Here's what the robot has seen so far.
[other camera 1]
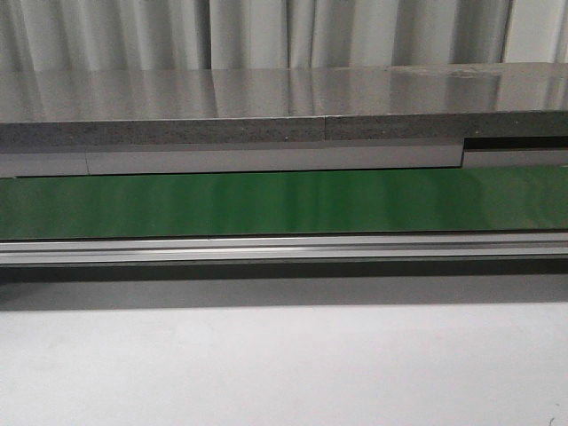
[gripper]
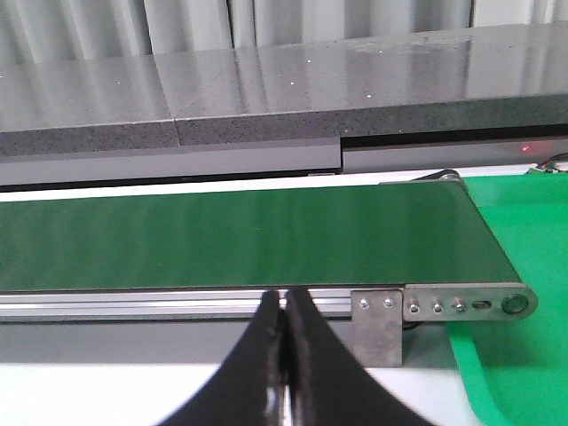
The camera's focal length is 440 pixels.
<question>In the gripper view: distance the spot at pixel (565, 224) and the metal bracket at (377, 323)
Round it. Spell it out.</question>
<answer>twenty-eight centimetres</answer>
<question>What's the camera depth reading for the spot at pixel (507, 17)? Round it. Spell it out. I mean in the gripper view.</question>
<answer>one hundred six centimetres</answer>
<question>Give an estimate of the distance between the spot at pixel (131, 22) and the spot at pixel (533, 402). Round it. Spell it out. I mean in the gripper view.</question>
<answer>one hundred eighteen centimetres</answer>
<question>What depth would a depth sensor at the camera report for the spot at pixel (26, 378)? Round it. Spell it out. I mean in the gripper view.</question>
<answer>thirty-four centimetres</answer>
